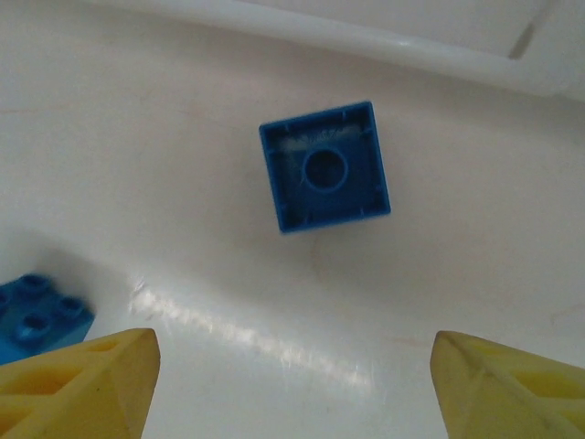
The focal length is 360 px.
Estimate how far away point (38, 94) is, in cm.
13.0
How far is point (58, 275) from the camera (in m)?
0.139
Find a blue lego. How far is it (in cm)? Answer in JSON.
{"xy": [41, 320], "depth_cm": 11.8}
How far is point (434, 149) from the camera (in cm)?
11.8
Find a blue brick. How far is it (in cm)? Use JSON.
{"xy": [324, 159], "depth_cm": 10.4}
